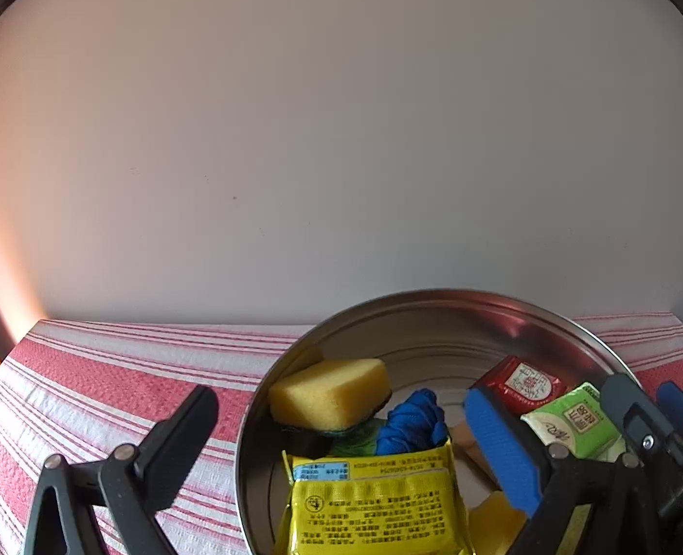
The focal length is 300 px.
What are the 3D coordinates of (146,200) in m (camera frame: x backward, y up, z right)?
(-0.221, 0.073, -0.174)

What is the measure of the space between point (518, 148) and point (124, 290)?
15.74 inches

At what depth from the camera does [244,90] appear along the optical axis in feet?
0.588

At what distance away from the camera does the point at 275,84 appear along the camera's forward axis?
17.8 centimetres

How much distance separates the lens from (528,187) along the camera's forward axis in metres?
0.200

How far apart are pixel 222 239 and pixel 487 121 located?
0.753ft

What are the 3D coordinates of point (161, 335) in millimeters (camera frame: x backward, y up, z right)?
(-243, -51, -171)

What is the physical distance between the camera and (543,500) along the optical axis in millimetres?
42

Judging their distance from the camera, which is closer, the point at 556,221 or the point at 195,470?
the point at 195,470

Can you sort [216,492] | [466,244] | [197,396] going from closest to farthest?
[197,396], [216,492], [466,244]

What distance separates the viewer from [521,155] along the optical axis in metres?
0.188

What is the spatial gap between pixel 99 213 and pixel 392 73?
293 millimetres

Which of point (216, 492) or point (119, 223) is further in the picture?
point (119, 223)

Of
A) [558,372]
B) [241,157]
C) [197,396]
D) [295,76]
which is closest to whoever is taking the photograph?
[197,396]

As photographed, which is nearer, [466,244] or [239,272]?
[466,244]

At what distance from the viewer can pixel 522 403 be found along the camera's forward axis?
126mm

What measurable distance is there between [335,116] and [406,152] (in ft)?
0.182

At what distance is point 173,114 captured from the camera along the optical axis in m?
0.186

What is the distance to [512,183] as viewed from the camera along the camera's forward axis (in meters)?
0.200

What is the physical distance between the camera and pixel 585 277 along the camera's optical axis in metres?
0.233

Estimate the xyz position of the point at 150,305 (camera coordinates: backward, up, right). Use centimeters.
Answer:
(-27.5, -2.6, -20.6)

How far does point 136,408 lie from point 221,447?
8.3 cm

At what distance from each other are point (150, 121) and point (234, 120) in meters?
0.081
